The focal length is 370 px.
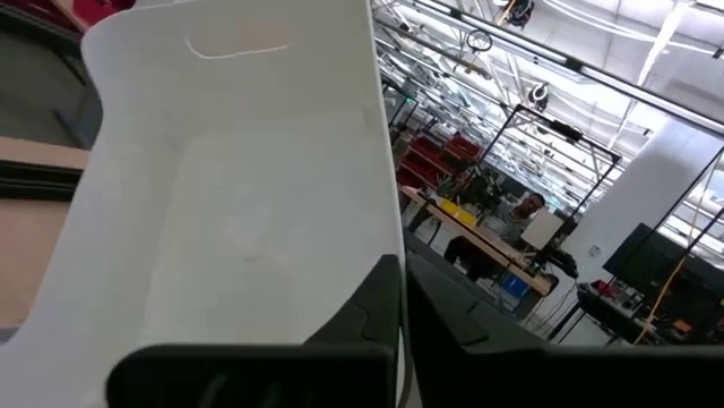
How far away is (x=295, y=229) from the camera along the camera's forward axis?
182mm

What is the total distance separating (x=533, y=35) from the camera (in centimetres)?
405.1

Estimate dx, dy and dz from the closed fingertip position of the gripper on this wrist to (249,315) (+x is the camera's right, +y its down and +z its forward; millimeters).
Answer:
(-64, 33, 62)

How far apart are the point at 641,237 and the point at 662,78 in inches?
76.90

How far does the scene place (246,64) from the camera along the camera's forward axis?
19.6cm

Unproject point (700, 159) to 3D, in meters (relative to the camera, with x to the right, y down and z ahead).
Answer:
(3.171, -0.451, 3.388)

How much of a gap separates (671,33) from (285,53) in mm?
3728

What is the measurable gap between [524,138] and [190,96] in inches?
178.85

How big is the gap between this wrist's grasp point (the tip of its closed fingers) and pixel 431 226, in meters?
3.341

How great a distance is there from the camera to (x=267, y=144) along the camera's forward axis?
0.668 ft

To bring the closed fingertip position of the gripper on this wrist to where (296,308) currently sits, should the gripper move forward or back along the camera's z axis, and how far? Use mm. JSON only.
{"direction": "forward", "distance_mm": 58}

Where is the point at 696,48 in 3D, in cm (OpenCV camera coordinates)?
(273.3, -130.4, 296.6)

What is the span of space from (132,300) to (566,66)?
4405mm

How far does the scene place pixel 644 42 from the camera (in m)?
3.244

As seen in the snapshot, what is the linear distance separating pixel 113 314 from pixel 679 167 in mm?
4593

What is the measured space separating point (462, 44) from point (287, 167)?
5.216 m

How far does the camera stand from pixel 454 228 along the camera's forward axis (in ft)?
9.121

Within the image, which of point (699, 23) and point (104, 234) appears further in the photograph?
point (699, 23)

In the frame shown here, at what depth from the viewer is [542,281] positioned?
2.451m

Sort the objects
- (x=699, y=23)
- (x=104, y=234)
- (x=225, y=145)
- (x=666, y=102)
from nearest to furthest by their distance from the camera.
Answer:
(x=104, y=234)
(x=225, y=145)
(x=699, y=23)
(x=666, y=102)

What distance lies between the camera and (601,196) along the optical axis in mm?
3791

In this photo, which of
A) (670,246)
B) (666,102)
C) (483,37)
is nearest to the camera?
(670,246)

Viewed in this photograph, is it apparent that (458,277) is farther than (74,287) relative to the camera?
Yes

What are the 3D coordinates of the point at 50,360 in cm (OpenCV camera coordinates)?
(-13.2, 6.4, 15.2)

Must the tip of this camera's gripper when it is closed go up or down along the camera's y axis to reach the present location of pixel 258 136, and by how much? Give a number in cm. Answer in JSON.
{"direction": "up", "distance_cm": 5.8}

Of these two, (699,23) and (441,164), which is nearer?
(699,23)

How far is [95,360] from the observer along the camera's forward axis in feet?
0.533
